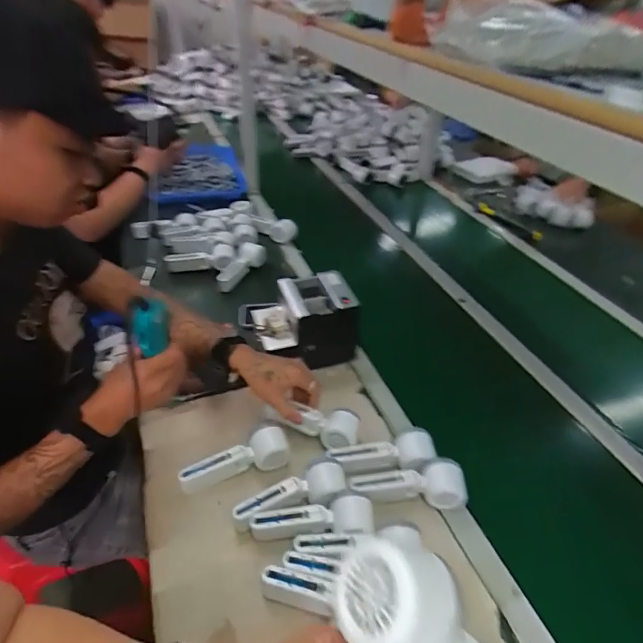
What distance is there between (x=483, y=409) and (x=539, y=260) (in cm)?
51.7

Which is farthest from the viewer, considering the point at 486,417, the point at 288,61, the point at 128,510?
the point at 288,61

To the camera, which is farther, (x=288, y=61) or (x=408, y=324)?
(x=288, y=61)

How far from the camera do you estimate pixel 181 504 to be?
622 mm

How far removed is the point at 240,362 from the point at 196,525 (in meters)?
0.245

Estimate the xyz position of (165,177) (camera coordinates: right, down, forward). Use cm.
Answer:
(-51.4, -47.6, 143.5)

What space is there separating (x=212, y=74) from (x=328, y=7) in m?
1.480

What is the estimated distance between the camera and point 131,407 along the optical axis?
1.914 ft

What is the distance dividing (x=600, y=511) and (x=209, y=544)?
124.5cm

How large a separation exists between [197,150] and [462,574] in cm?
157.1

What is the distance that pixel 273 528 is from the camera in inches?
23.39

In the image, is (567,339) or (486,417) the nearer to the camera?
(567,339)

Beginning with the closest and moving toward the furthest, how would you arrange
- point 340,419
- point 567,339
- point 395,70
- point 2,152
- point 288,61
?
point 2,152 → point 395,70 → point 340,419 → point 567,339 → point 288,61

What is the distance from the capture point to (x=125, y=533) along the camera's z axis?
76.1cm

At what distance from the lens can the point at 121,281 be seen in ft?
2.356

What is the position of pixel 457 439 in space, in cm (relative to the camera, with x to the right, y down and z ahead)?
(46.0, 39.9, 146.5)

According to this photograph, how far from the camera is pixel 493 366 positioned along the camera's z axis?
1344mm

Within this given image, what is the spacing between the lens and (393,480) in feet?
2.109

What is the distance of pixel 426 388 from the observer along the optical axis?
1418 millimetres

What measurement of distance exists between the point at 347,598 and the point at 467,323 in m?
1.110

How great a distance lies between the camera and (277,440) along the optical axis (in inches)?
26.37

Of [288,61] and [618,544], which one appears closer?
[618,544]

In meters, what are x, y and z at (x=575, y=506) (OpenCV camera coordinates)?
(0.785, 0.574, 1.346)
